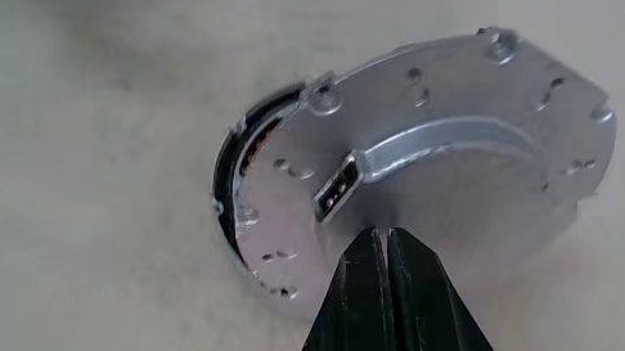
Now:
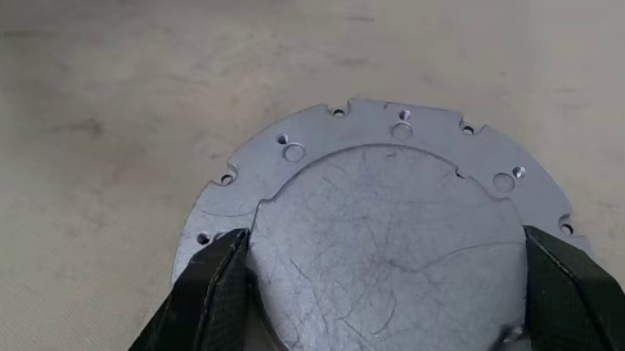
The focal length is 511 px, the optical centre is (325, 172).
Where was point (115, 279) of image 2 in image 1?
[156, 188]
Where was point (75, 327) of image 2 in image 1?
[129, 217]
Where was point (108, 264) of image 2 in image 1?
[151, 178]
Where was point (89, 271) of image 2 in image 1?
[137, 182]
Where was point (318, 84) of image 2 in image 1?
[299, 66]
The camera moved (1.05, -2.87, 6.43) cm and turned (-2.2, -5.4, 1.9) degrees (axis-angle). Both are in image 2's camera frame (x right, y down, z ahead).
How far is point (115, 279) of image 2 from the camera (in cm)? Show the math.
In image 1: (156, 188)
Lens distortion: small
With the camera's turn undone = (156, 188) rotated by (2.2, 5.4, -1.9) degrees = (208, 173)
Disparity in y = 173 - 279 = -106 px
Pixels from centre = 173 - 172 = 1 px
Depth = (focal length * move down - pixels from centre * move ahead) / disparity = (511 * (-2.87) - 1 * 6.43) / (-106) = (-1466.57 - 6.43) / (-106) = -1473 / (-106) = 13.9 cm
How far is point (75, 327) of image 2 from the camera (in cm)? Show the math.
In image 1: (129, 217)
Lens distortion: small
With the camera's turn undone = (129, 217) rotated by (2.2, 5.4, -1.9) degrees = (184, 202)
Disparity in y = 202 - 327 = -125 px
Pixels from centre = 202 - 172 = 30 px
Depth = (focal length * move down - pixels from centre * move ahead) / disparity = (511 * (-2.87) - 30 * 6.43) / (-125) = (-1466.57 - 192.9) / (-125) = -1659.47 / (-125) = 13.3 cm
